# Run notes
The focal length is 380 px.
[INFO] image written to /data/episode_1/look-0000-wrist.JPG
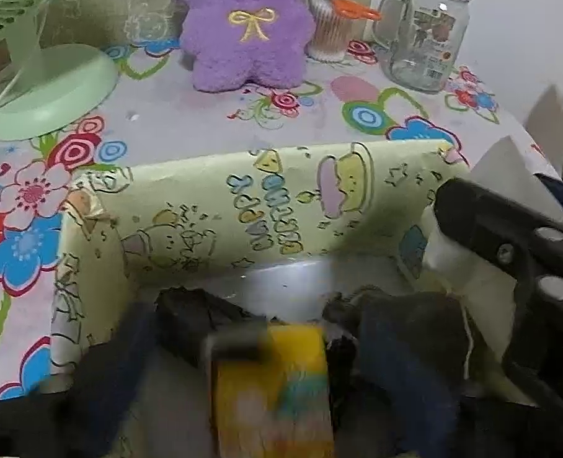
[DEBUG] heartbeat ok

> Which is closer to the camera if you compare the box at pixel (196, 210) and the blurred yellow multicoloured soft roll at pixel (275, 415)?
The blurred yellow multicoloured soft roll
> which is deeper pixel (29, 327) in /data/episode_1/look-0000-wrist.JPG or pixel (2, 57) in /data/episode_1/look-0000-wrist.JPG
Pixel (2, 57) in /data/episode_1/look-0000-wrist.JPG
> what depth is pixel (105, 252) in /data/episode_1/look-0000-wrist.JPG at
16.0 centimetres
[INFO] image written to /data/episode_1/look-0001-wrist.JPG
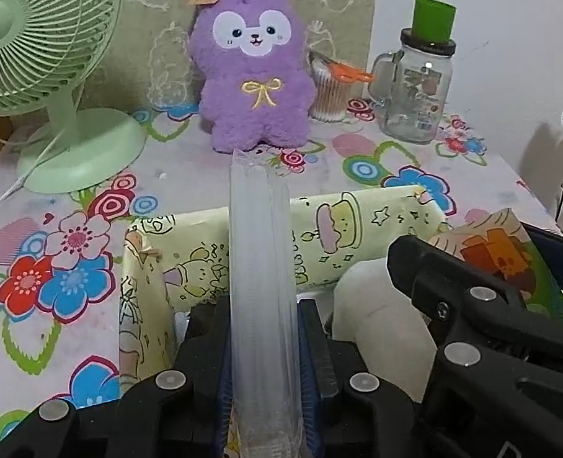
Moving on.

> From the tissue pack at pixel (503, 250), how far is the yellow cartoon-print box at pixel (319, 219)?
13.4 centimetres
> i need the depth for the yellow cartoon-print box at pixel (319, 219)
24.0 centimetres
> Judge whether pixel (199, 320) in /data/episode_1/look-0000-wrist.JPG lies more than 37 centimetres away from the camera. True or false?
False
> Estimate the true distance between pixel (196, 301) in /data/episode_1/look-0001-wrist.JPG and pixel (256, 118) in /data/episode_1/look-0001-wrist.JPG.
23.4 centimetres
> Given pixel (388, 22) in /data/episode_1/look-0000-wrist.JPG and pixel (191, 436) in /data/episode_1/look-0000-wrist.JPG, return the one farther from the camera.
Pixel (388, 22) in /data/episode_1/look-0000-wrist.JPG
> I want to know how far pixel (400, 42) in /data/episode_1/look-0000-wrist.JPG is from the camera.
38.0 centimetres
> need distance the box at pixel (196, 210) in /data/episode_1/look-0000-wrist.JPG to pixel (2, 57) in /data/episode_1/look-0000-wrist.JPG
45.4 centimetres
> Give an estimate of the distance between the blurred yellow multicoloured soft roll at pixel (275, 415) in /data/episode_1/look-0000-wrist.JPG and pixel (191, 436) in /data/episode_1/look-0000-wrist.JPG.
7.0 centimetres
